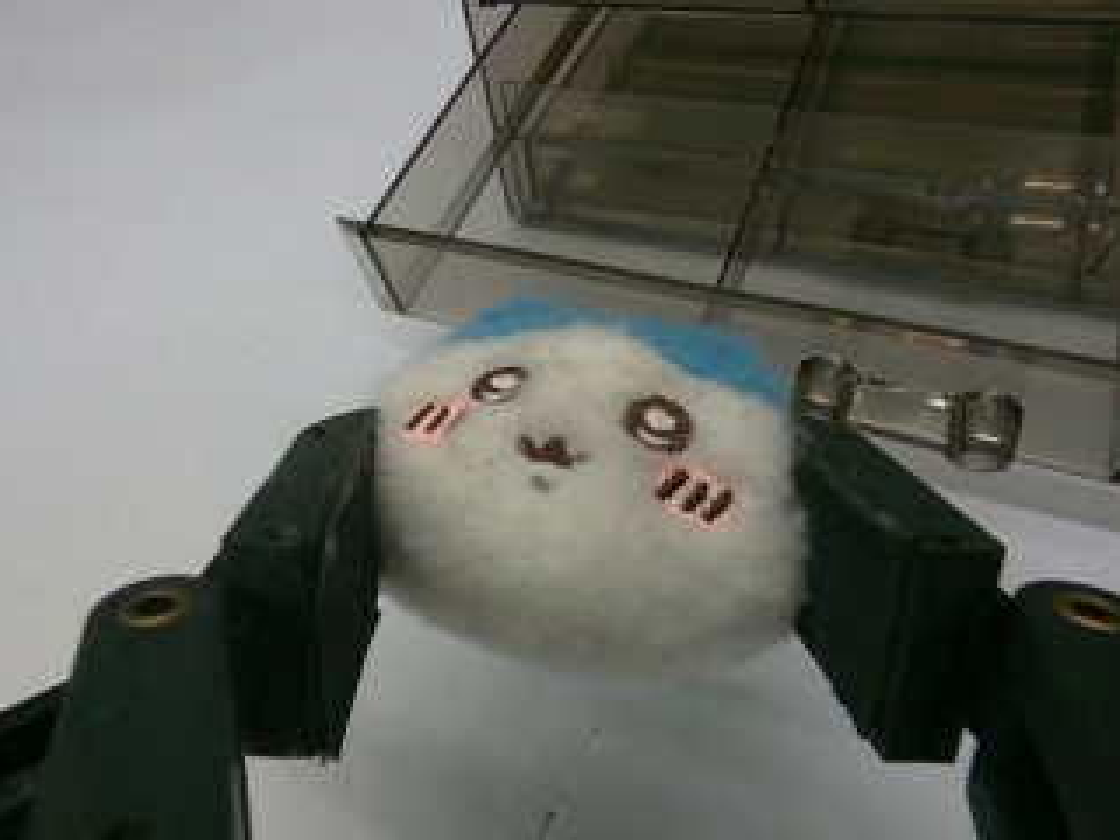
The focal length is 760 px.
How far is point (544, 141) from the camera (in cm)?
21.3
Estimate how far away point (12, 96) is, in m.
0.38
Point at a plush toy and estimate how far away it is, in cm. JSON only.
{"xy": [582, 502], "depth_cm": 8.5}
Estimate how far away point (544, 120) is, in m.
0.21
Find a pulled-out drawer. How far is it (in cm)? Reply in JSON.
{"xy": [887, 246], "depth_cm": 18.0}
